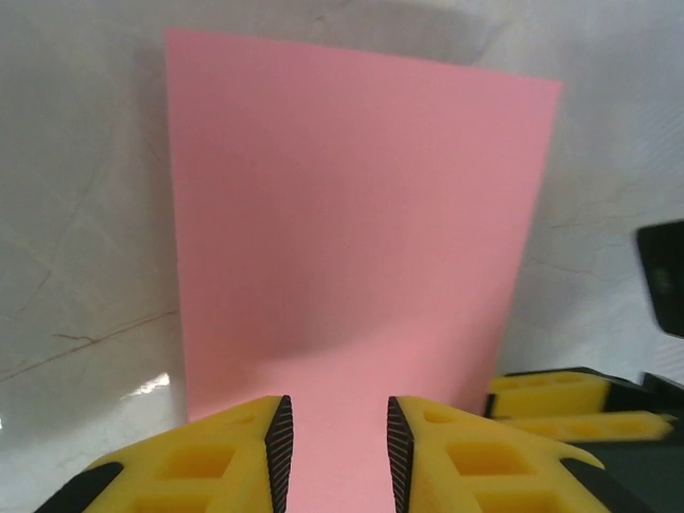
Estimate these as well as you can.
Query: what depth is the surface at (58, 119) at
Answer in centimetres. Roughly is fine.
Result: 8cm.
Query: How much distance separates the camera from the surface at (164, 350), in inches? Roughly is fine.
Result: 4in.
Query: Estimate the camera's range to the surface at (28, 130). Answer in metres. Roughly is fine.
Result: 0.08m.
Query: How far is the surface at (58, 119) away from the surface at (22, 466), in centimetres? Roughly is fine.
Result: 7cm.
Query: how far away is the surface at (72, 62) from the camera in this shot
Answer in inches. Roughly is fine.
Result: 3in.
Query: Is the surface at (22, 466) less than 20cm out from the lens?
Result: Yes.
